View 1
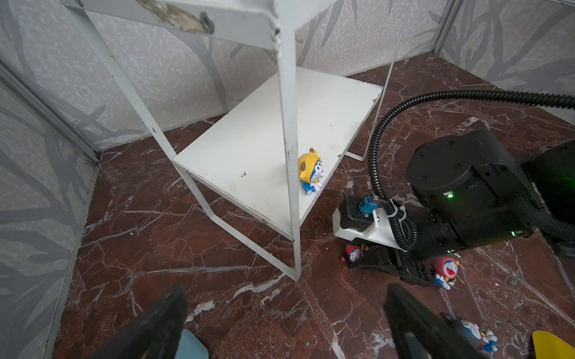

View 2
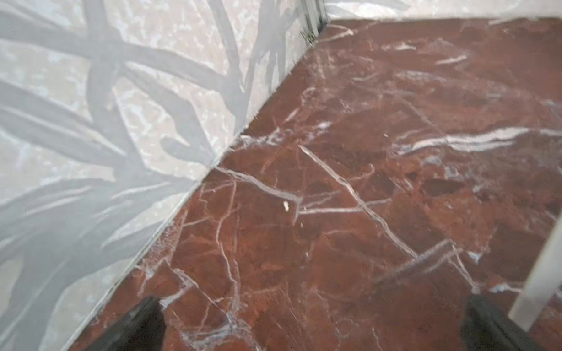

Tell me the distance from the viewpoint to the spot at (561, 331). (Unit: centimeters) 15.2 centimeters
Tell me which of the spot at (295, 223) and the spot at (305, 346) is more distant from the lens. the spot at (295, 223)
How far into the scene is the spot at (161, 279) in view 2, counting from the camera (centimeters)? 25.9 centimeters
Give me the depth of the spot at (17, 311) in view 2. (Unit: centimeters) 28.3 centimeters
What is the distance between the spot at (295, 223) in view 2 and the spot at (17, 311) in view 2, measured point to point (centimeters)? 23.2 centimeters
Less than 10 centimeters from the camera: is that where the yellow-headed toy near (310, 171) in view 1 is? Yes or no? no
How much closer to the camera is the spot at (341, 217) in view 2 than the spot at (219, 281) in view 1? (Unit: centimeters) 10.6 centimeters
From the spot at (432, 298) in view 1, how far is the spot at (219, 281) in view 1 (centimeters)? 33.3 centimeters
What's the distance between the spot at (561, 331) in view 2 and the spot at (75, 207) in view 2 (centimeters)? 35.5 centimeters
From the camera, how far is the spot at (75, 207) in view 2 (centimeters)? 29.5 centimeters
